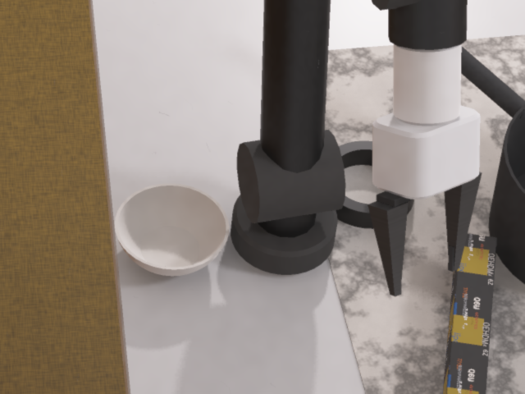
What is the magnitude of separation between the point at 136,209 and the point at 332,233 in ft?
0.647

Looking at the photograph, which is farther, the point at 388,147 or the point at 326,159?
the point at 326,159

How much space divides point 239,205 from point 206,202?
0.109 ft

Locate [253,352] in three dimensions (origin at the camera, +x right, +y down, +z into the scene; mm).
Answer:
(-8, 150, 2155)

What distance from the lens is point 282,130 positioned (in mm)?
2120

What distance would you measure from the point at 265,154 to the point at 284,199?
46mm

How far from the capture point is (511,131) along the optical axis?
2.238 meters

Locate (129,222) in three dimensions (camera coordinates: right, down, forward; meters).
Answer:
(-0.133, 0.025, 2.226)

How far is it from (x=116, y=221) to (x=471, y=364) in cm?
37.7

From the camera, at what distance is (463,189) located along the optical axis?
1819 mm

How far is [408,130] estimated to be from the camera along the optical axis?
1.746 m

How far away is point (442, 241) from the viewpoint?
7.442ft

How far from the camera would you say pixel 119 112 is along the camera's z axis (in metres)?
2.355

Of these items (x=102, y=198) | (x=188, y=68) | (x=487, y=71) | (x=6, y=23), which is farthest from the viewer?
(x=6, y=23)

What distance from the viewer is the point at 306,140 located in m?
2.128

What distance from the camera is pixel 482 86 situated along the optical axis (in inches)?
88.94

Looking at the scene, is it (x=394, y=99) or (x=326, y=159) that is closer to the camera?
(x=394, y=99)
